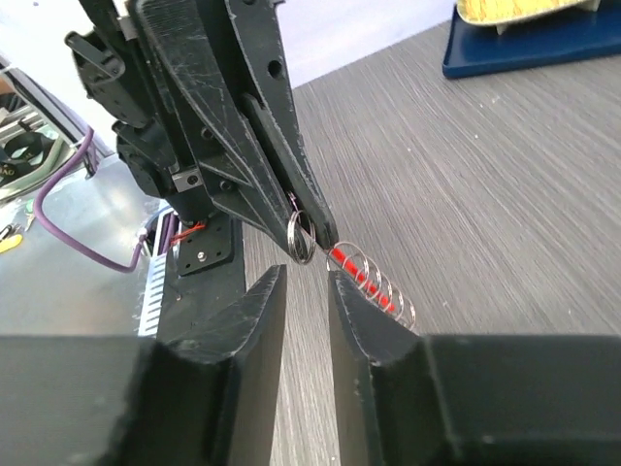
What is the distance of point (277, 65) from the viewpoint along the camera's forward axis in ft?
0.570

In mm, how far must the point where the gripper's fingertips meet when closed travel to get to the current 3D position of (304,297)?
216

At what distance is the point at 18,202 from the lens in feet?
2.353

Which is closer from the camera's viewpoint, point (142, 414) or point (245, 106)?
point (142, 414)

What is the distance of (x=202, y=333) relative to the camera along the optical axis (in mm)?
84

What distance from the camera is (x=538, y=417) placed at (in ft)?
0.099

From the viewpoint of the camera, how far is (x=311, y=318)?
1.125 feet

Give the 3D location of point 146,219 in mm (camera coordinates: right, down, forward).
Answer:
(-238, -18, 543)

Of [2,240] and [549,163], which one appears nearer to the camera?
[549,163]

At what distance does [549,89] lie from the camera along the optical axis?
16.54 inches

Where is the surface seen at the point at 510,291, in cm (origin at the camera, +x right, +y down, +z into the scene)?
(15.5, 4.6, 29.3)

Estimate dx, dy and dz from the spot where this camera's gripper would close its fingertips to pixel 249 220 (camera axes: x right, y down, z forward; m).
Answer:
(-0.028, -0.024, 0.042)

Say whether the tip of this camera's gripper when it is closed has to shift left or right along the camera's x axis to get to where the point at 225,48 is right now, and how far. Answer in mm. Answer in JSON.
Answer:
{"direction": "left", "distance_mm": 36}

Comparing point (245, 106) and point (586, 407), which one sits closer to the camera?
point (586, 407)

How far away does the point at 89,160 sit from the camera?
0.689 metres

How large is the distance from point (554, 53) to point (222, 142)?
1.482 ft

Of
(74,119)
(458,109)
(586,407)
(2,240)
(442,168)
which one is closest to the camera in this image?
(586,407)

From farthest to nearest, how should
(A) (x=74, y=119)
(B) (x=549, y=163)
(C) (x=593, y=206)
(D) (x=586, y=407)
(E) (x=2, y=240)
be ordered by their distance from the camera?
(A) (x=74, y=119)
(E) (x=2, y=240)
(B) (x=549, y=163)
(C) (x=593, y=206)
(D) (x=586, y=407)

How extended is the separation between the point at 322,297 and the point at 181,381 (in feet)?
1.029

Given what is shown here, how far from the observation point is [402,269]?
34.1 centimetres

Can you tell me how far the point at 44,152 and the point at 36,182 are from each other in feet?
0.261

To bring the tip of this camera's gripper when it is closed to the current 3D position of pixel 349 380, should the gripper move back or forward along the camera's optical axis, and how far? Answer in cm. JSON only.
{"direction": "back", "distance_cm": 7.9}

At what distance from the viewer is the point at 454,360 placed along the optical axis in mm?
33

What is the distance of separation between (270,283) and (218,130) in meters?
0.076

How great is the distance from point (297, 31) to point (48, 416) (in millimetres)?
696

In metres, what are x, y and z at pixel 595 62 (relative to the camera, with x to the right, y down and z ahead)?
(0.317, -0.190, 0.421)

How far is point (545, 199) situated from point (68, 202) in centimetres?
72.5
